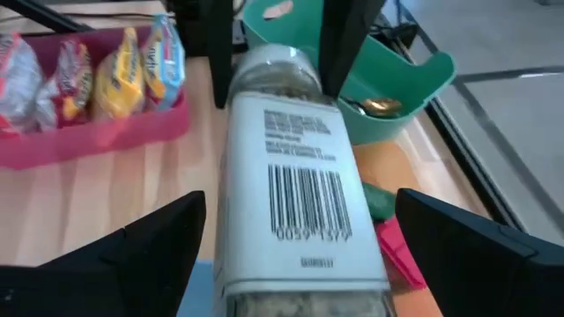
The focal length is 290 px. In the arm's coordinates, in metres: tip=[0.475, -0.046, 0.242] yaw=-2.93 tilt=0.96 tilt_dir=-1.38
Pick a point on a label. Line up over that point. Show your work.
Label: at (296, 238)
Spot straight below the gripper: (308, 205)
Gap right in the image ≈ -0.008 m
Gap up in the image ≈ -0.022 m
Image right, in the arm's axes = (cos(yaw), sin(yaw)) = (cos(-2.93), sin(-2.93)) = (-0.978, -0.210)
Image up, in the arm's axes = (-sin(yaw), cos(yaw)) = (0.210, -0.978)
Move = gap right · image right + gap up · image up = -0.008 · (-0.978, -0.210) + (-0.022) · (0.210, -0.978) = (0.003, 0.023) m
Goal = tip + move = (0.475, -0.046) + (0.003, 0.023) = (0.478, -0.023) m
Distance to move = √(0.003² + 0.023²) = 0.023 m
Lined up before moving (within 0.02 m)? 0.023 ≥ 0.02, so no
